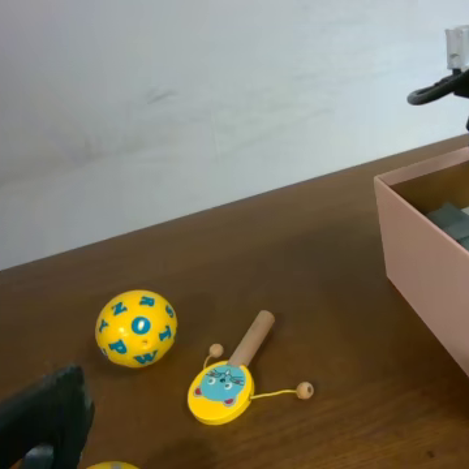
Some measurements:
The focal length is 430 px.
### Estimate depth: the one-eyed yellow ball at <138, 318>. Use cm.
33.7

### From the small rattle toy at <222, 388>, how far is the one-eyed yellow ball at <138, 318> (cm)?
8.8

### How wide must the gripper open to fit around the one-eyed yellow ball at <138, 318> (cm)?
6.3

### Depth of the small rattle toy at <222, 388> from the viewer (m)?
0.313

